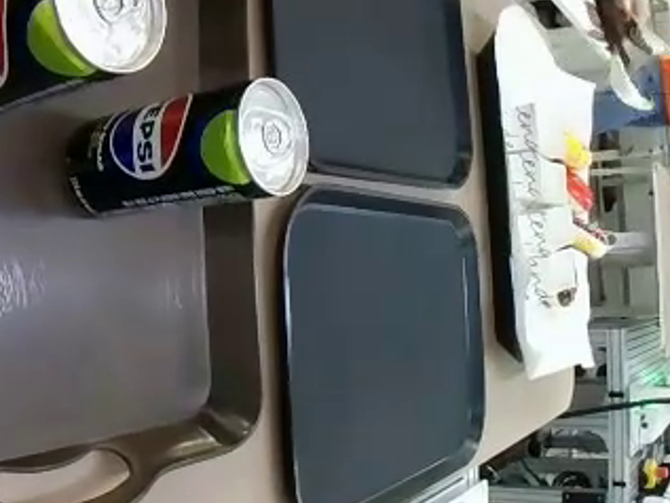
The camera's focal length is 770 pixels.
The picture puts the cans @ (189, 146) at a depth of 0.32 m.
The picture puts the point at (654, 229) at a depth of 2.50 m.
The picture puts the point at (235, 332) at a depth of 0.46 m.
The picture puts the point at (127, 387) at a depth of 0.40 m.
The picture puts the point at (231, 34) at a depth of 0.46 m.
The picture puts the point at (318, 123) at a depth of 0.58 m.
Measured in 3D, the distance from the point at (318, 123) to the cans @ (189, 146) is 0.27 m.
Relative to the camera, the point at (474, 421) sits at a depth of 0.78 m.
